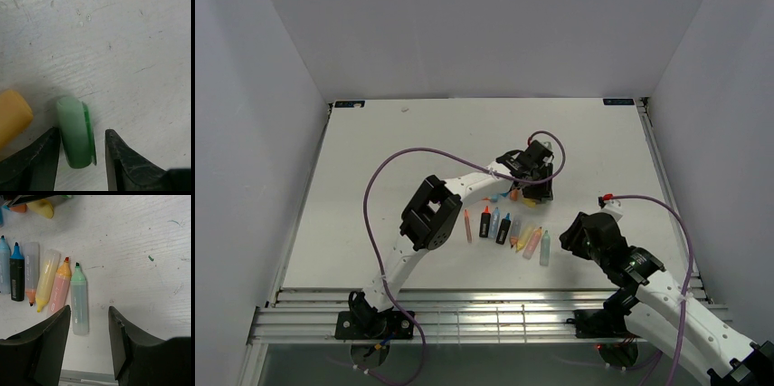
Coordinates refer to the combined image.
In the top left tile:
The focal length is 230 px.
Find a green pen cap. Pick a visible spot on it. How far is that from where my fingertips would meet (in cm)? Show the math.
Where the fingertips would meet: at (81, 133), depth ≈ 14.9 cm
Green pen cap: at (75, 132), depth ≈ 14.0 cm
Forward = object depth − fingertip depth = 14.0 − 14.9 = -0.9 cm
Right of the fingertips ≈ -0.3 cm
Down from the fingertips ≈ -0.1 cm
Distance = √(forward² + right² + down²) = √((-0.9)² + (-0.3)² + (-0.1)²) = 1.0 cm
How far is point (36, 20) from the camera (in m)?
0.12
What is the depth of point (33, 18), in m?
0.12
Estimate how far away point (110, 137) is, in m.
0.12
